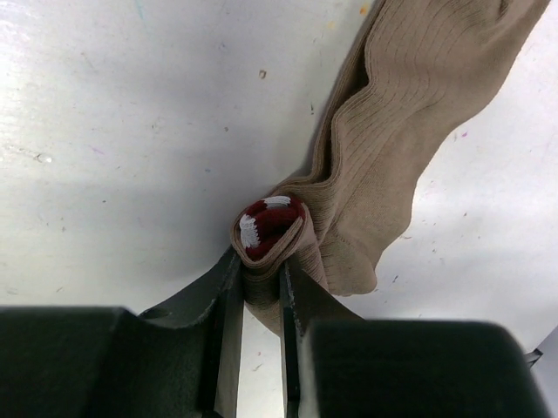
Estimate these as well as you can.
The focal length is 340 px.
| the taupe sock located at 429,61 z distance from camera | 13.8 centimeters |
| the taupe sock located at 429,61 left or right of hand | right |
